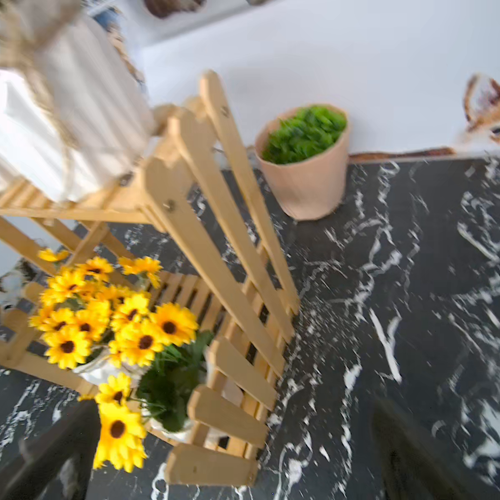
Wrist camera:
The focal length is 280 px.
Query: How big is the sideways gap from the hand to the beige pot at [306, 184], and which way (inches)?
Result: right by 3.8
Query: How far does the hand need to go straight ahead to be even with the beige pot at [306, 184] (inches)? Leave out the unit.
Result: 13.0
